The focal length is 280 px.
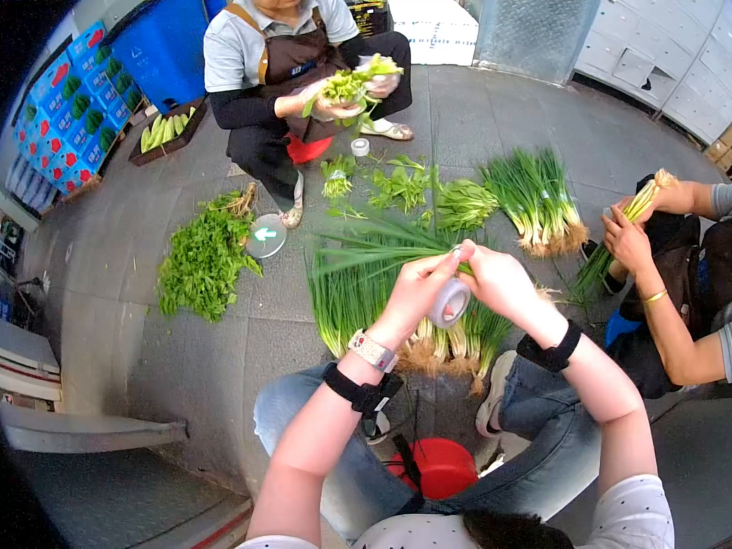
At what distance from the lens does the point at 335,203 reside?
3.198ft

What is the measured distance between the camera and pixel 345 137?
113.5 cm

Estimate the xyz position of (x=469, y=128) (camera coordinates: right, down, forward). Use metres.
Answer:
(0.449, -0.673, 1.097)

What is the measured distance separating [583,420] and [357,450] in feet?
1.109

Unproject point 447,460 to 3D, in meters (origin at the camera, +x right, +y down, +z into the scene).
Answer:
(0.185, 0.460, 0.561)

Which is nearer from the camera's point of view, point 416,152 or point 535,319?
point 535,319

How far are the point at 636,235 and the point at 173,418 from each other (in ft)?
5.149

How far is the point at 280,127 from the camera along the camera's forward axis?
2.368 ft

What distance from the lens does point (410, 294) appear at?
0.305m

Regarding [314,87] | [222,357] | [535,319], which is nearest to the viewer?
[535,319]

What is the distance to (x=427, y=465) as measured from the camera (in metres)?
0.526

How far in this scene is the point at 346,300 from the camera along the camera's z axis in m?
0.829

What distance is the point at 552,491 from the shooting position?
265mm

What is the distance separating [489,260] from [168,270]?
1.269 metres

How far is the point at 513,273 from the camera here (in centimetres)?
30.8

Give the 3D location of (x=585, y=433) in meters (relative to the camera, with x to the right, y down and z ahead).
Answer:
(0.297, 0.226, 0.255)

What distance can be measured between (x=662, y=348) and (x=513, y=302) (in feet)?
1.226

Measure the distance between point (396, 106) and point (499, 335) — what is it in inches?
37.33

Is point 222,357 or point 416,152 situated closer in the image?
point 222,357

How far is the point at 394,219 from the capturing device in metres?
0.945

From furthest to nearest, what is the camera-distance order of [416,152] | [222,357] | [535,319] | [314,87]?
[416,152], [222,357], [314,87], [535,319]

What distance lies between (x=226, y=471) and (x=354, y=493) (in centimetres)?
76.0
